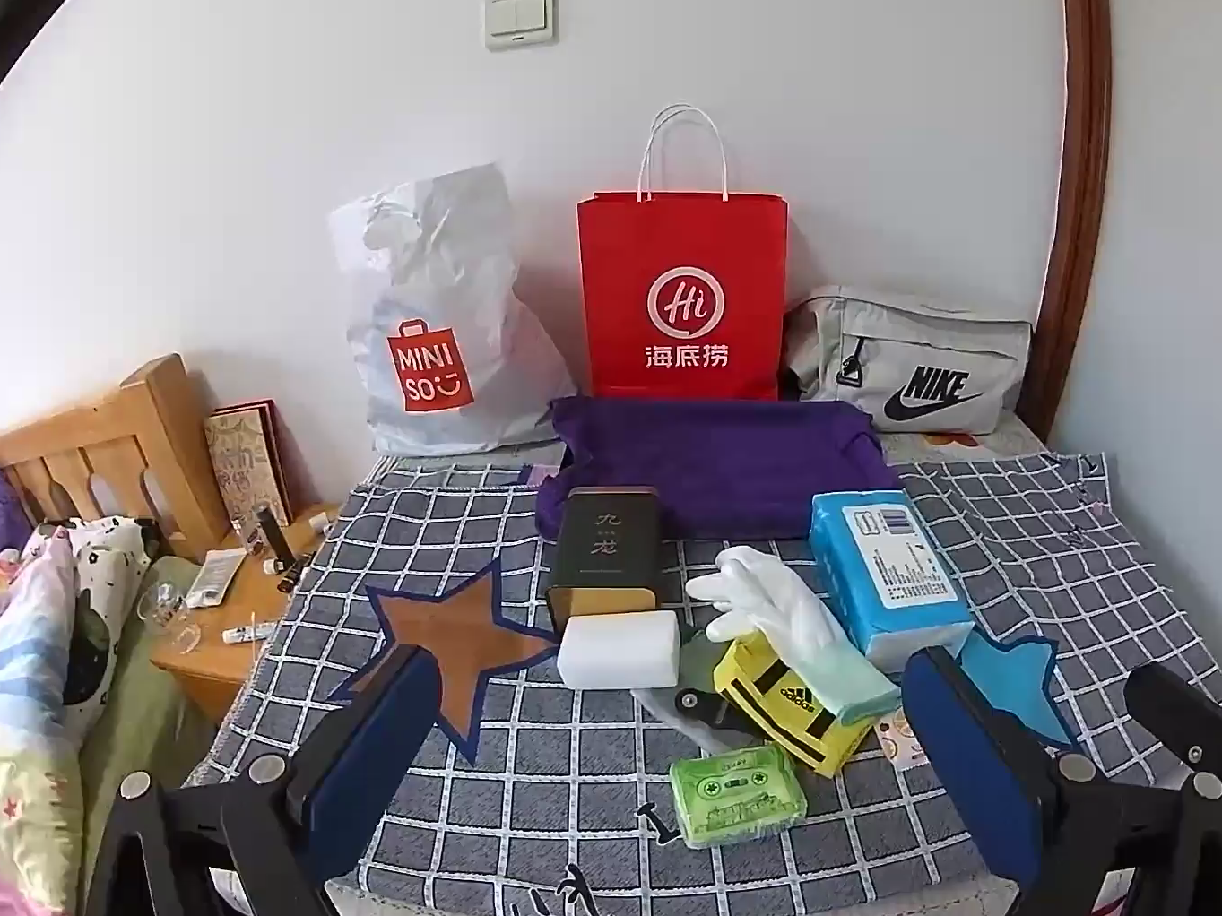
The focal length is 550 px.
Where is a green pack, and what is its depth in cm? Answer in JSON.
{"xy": [744, 794], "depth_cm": 28.9}
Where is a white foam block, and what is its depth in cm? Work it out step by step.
Position in the image: (610, 652)
Opposite edges: (557, 653), (679, 647)
Span in pixels = √((679 − 557)² + (653 − 647)²) = 122 px
Physical span ≈ 8.5 cm
Distance = focal length × physical span / span in pixels = 550 × 8.5 / 122 = 38.3 cm
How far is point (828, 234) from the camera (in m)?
0.663
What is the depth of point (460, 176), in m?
0.417
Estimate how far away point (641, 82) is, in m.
0.534
